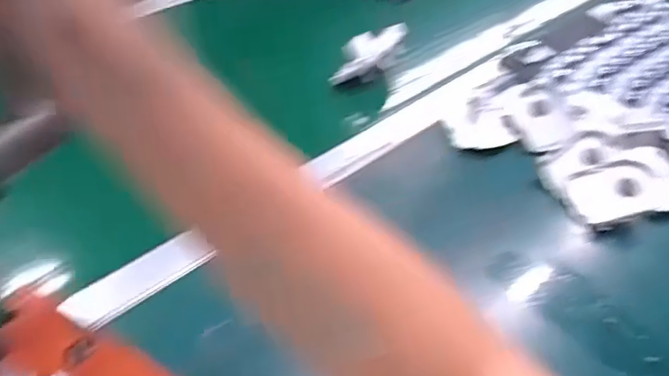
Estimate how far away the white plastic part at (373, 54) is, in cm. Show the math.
Endpoints: (330, 84), (406, 24)
True span ≈ 12.3 cm
Apparent span = √((406 - 330)² + (84 - 24)²) = 97 px
Focal length ≈ 540 px
Distance = focal length × true span / apparent span = 540 × 12.3 / 97 = 68.5 cm
